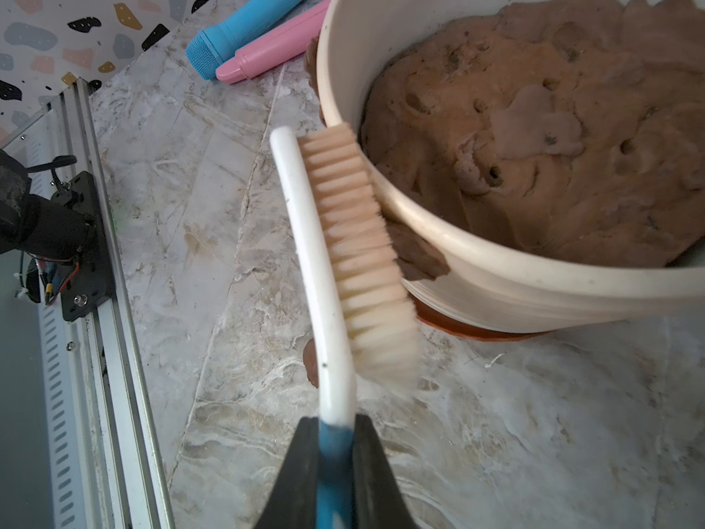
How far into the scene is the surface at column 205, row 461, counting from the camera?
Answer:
About 265 mm
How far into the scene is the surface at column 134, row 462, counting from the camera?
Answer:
About 280 mm
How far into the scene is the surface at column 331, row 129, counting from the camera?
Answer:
About 111 mm
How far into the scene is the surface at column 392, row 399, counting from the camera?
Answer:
About 244 mm
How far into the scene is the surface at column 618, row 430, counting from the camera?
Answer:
About 210 mm
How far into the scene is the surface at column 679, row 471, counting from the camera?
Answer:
About 198 mm
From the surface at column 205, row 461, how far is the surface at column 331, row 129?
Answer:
About 294 mm
